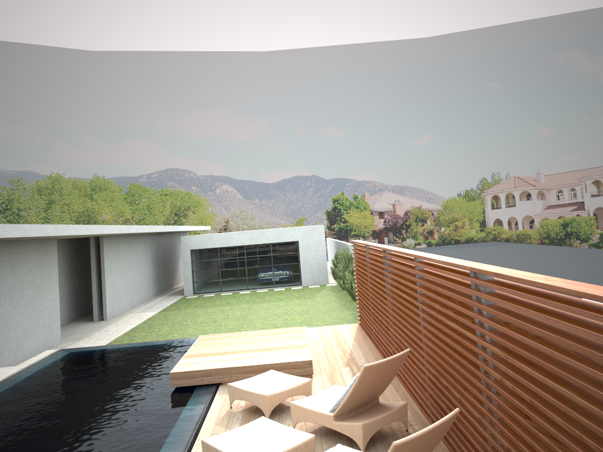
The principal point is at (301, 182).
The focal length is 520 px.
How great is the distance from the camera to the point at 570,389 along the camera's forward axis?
2557 millimetres

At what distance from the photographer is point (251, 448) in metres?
4.45

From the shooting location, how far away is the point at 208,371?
7.28 m

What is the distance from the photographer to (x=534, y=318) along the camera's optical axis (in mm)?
3049

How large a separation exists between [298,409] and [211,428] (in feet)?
3.52

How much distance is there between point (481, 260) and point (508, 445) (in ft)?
111

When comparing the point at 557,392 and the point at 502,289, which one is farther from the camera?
the point at 502,289

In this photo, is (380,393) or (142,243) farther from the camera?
(142,243)

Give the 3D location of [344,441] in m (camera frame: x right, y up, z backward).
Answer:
(0.42, -2.54, -5.09)

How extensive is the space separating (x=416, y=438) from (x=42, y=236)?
9.84 meters

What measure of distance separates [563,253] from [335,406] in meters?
34.7

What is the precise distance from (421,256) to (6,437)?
513 cm

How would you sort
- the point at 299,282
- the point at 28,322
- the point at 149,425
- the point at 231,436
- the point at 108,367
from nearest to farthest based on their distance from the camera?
the point at 231,436
the point at 149,425
the point at 108,367
the point at 28,322
the point at 299,282

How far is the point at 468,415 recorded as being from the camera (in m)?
4.11

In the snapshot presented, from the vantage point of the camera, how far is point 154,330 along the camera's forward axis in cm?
1560

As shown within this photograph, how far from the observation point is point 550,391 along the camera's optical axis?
9.20ft

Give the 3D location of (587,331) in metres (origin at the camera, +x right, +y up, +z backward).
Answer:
(1.27, -0.67, -2.32)

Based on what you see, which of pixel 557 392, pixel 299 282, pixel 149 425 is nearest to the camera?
pixel 557 392

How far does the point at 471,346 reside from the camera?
12.8ft

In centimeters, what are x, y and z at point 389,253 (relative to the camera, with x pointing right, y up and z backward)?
(122, -99, -724)

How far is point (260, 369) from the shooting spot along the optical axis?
24.0 ft

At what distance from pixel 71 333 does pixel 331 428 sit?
1362cm
